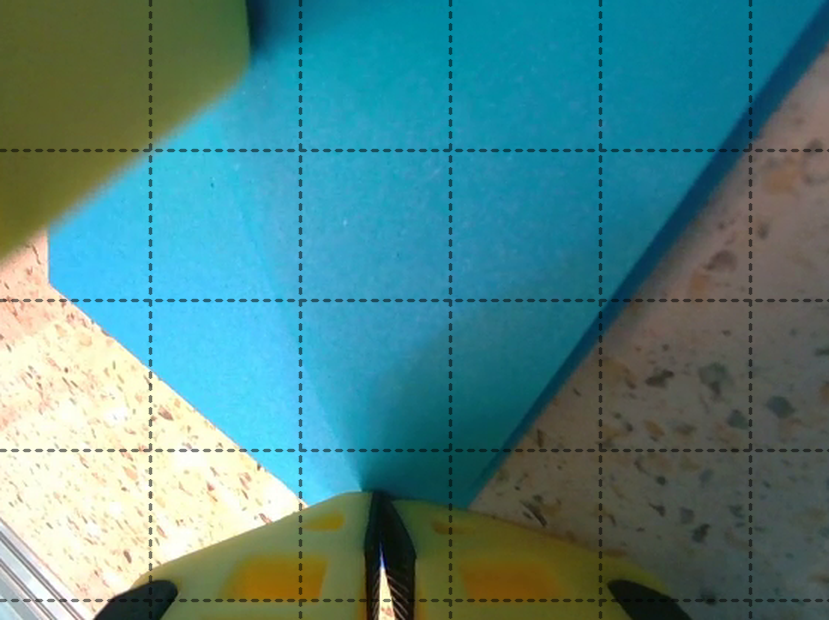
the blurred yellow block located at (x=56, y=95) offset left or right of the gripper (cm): left: 2.5
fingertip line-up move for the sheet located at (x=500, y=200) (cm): right: 1.1 and up: 5.6
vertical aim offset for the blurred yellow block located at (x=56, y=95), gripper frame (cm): up: 6.8
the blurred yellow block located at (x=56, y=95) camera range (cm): 4.2
